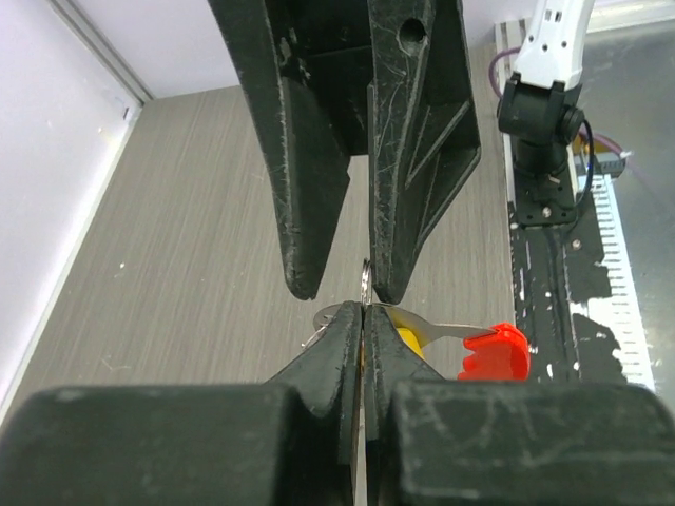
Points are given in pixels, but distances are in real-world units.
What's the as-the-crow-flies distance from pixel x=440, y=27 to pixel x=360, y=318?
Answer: 0.096 m
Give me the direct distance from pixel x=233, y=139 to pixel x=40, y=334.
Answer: 0.440 m
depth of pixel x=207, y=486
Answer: 0.031 m
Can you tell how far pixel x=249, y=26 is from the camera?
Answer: 0.146 m
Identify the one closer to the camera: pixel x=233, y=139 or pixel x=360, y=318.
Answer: Pixel x=360, y=318
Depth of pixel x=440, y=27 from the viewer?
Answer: 0.145 m
